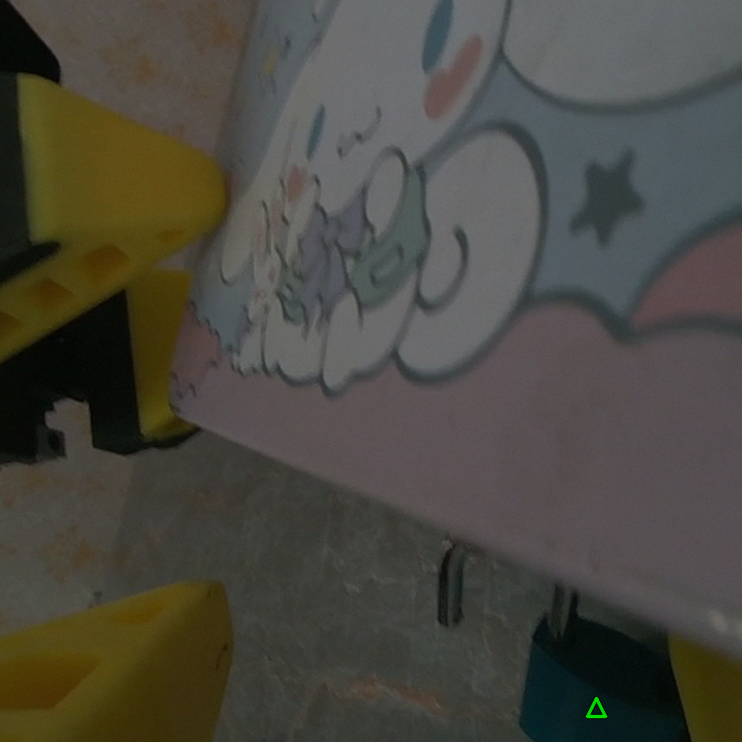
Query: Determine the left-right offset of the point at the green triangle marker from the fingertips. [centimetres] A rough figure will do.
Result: 2 cm to the right.
